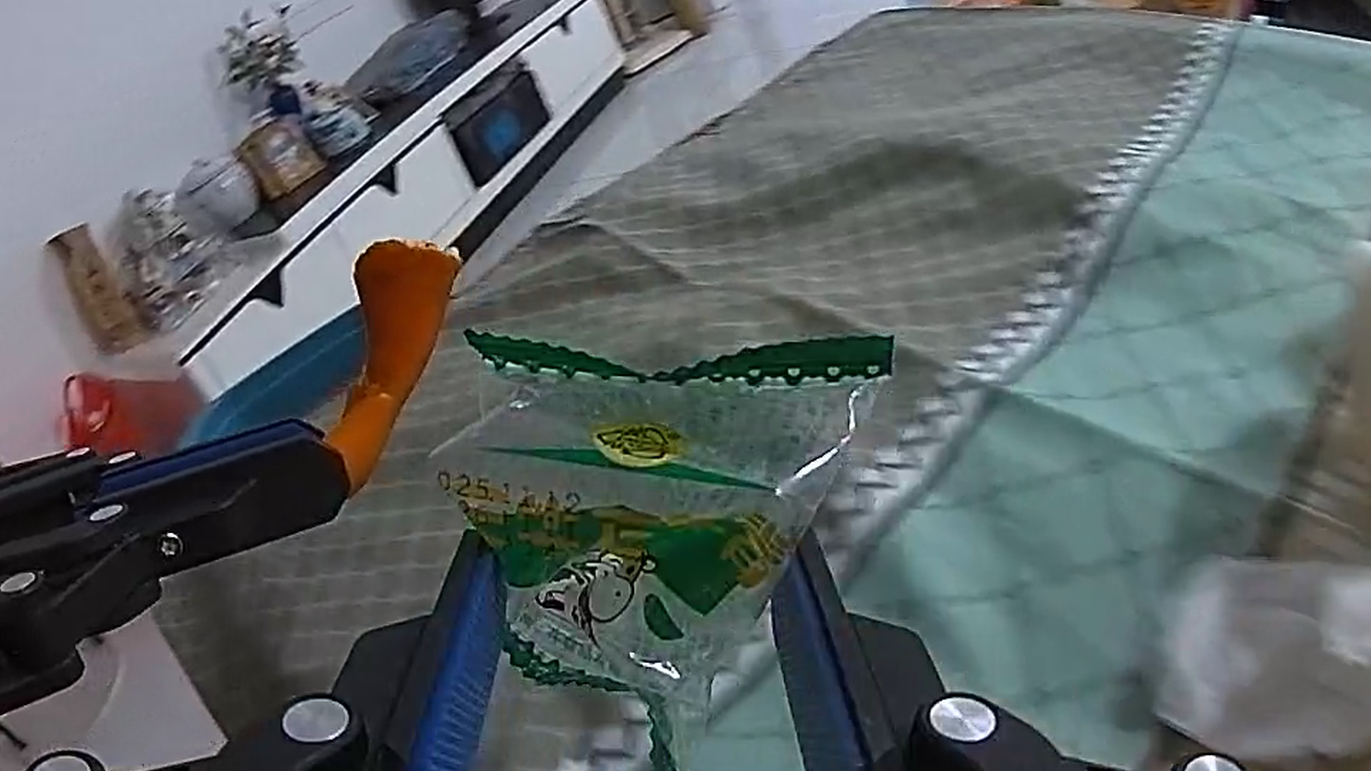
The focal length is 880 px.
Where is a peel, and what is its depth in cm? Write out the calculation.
Position in the image: (398, 335)
Endpoints: (347, 481), (415, 240)
Span in the image = √((415 − 347)² + (481 − 240)²) = 250 px
True span ≈ 5.4 cm
Distance = focal length × true span / span in the image = 880 × 5.4 / 250 = 19.0 cm
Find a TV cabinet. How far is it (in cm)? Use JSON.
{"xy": [419, 178], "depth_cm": 208.0}
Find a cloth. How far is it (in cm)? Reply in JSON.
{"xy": [1073, 349], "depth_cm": 21.5}
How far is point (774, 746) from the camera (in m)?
0.16
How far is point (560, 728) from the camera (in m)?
0.18
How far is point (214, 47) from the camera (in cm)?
191.6
